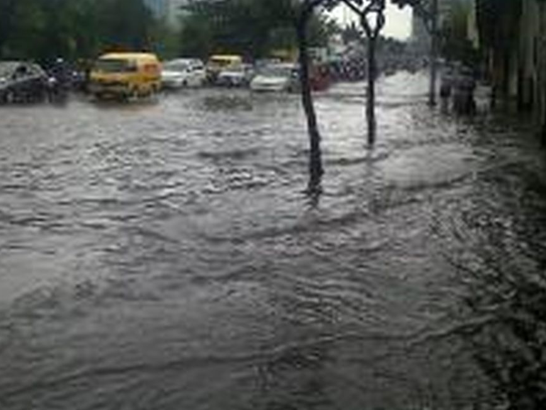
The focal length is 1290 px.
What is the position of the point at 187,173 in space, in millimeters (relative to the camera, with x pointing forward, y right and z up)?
(21149, -1413, 517)

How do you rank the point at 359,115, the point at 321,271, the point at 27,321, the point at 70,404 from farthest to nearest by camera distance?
the point at 359,115 → the point at 321,271 → the point at 27,321 → the point at 70,404

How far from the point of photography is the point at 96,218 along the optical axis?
15274mm

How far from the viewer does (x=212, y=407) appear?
293 inches

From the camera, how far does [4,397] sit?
7501 mm

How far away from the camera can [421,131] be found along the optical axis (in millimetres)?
32705

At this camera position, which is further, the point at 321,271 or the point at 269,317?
the point at 321,271

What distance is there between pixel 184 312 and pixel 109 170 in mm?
11738

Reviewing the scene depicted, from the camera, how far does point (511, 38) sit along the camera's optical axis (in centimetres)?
5011

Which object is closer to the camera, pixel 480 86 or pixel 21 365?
pixel 21 365

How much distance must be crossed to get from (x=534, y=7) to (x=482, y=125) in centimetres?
726

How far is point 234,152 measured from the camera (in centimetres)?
2585

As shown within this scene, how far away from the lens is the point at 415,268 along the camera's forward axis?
1207cm

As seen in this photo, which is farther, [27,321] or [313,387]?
[27,321]

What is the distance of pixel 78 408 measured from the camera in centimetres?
737

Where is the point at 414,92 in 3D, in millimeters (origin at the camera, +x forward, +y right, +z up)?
(64372, 7039, 5584)

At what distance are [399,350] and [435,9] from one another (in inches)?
1565

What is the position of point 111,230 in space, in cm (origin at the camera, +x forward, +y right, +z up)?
(1432, -181, -28)

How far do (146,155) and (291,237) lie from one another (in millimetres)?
10749

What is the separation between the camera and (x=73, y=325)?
937 centimetres

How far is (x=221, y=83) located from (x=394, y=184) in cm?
4580

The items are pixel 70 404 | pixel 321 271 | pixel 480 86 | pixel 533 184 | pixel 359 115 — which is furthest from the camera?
pixel 480 86

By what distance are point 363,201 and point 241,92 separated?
41149 mm
